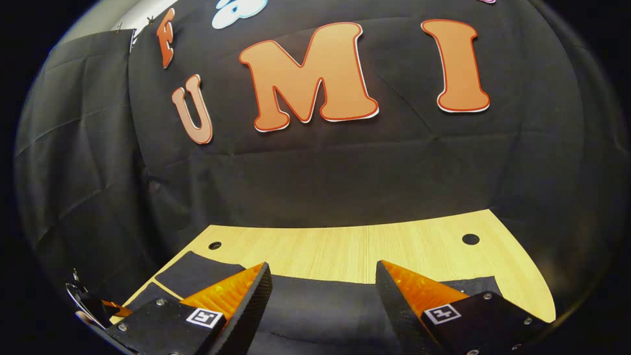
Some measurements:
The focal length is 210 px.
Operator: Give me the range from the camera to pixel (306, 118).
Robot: It's about 54.7 cm away.
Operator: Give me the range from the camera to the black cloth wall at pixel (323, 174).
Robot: It's about 61.3 cm away.
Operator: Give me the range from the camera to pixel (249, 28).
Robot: It's about 46.5 cm away.
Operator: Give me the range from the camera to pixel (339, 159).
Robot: It's about 57.9 cm away.
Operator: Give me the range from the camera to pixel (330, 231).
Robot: It's about 69.1 cm away.
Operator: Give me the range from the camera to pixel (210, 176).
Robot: It's about 70.5 cm away.
